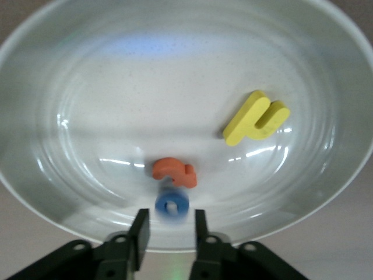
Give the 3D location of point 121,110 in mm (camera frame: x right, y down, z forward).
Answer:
(-35, -16, 120)

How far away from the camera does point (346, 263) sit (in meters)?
0.299

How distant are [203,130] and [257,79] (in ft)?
0.135

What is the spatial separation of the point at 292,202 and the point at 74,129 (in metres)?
0.158

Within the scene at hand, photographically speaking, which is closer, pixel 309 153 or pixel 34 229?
pixel 309 153

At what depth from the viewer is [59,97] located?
11.0cm

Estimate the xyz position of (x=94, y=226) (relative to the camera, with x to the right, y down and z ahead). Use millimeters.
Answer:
(-72, 66, 173)

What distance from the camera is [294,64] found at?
0.105m

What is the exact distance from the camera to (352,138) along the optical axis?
0.406 feet

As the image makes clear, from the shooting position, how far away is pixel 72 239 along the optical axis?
224 mm

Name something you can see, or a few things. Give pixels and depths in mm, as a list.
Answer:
- beige plate (88,116): 121 mm

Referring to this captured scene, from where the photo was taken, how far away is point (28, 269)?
9.6 cm

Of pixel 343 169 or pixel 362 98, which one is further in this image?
pixel 343 169

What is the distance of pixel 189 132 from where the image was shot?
13.3cm

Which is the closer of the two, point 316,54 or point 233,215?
point 316,54

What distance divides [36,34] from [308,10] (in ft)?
0.304

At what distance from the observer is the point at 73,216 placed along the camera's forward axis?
0.161 meters

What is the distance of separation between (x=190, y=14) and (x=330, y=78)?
0.238 feet
